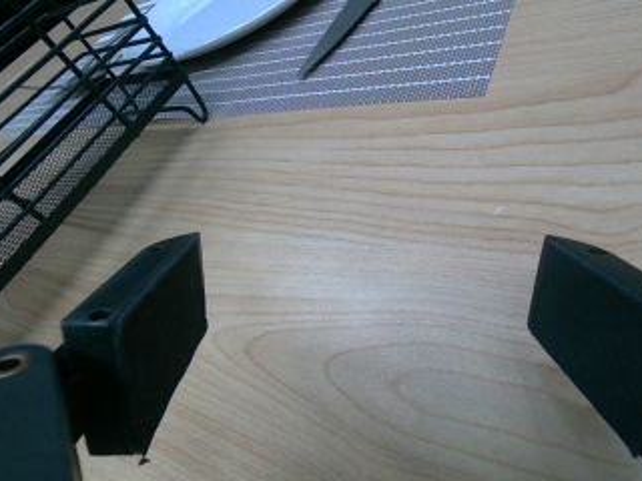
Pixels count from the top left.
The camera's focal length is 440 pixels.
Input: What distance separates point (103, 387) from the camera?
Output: 6.7 cm
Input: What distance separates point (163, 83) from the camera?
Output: 23.3 cm
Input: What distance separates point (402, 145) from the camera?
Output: 17.7 cm
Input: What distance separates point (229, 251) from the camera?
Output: 17.9 cm
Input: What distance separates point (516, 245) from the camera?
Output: 13.0 cm
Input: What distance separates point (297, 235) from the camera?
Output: 16.9 cm
